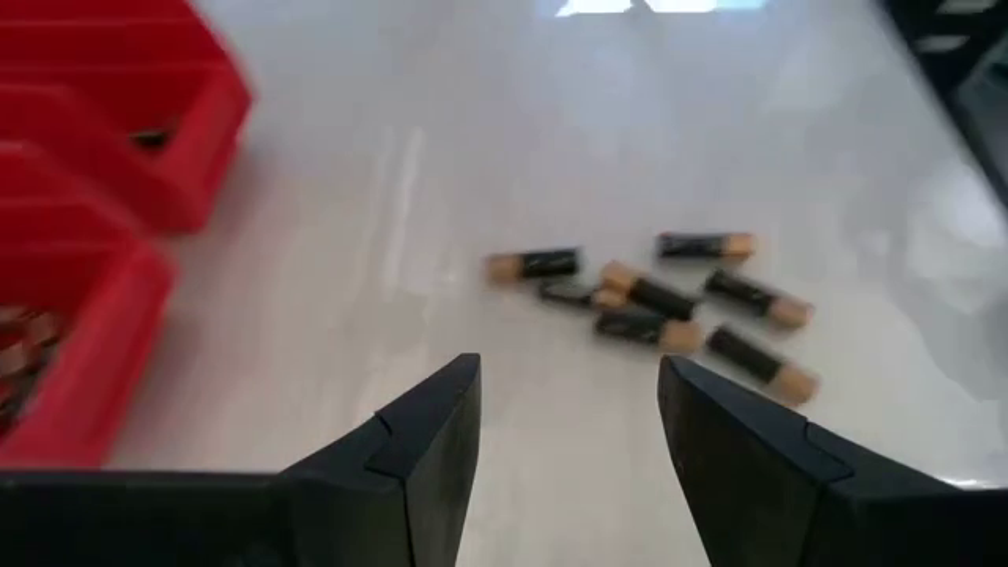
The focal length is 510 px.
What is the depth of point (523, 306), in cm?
26.0
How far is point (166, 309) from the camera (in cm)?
26.2
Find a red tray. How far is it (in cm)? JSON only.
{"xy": [88, 268], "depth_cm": 23.0}
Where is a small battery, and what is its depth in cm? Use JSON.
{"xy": [767, 301], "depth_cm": 24.9}
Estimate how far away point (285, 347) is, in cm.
24.9
